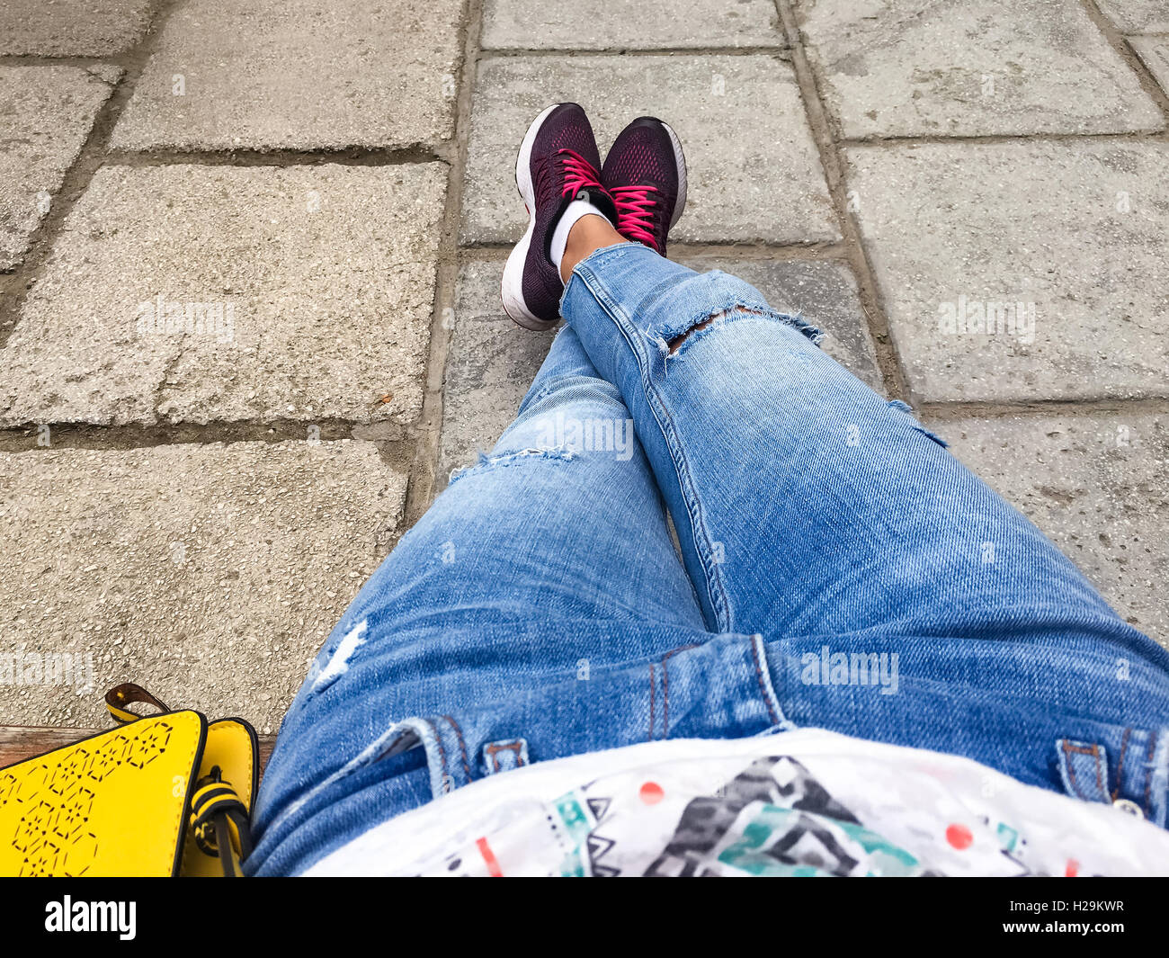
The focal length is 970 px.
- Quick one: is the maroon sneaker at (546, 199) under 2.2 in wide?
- Nope
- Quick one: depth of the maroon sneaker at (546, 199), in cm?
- 97.1 cm
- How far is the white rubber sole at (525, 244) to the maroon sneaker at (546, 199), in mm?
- 55 mm
